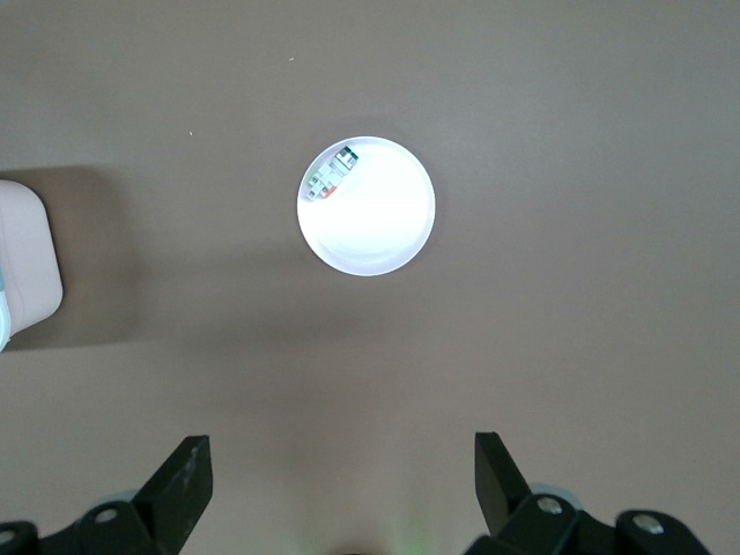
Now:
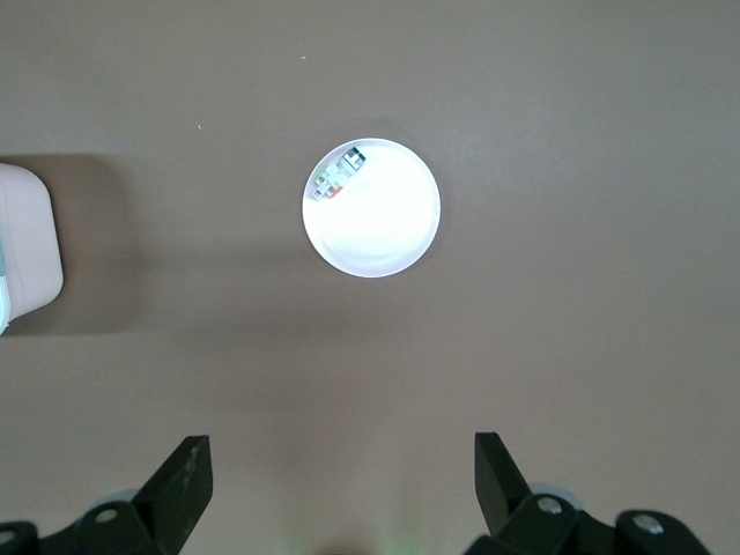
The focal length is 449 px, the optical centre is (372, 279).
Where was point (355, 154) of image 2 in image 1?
[347, 153]
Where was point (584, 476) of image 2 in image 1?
[592, 465]
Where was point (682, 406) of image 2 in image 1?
[687, 390]
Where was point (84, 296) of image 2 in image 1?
[85, 308]
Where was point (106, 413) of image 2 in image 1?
[112, 423]
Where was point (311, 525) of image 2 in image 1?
[321, 526]
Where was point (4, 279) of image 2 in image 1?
[3, 294]
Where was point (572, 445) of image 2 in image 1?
[579, 435]
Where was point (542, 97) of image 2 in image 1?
[532, 87]
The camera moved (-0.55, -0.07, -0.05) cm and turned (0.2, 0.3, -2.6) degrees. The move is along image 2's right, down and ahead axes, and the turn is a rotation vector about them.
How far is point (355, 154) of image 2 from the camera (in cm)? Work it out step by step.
Same point in image 1: (347, 153)
Lens distortion: small
With the camera's turn undone = (347, 153) rotated by (-0.2, -0.3, 2.6) degrees = (350, 154)
Shift in x = 350 - 355 = -5 px, too small to triangulate
Depth ~ 57.7 cm
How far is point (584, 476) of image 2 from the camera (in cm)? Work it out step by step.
Same point in image 1: (592, 465)
Lens distortion: small
With the camera's turn undone = (592, 465) rotated by (-0.2, -0.3, 2.6) degrees = (581, 476)
Shift in x = 581 - 584 = -3 px, too small to triangulate
Depth ~ 68.4 cm
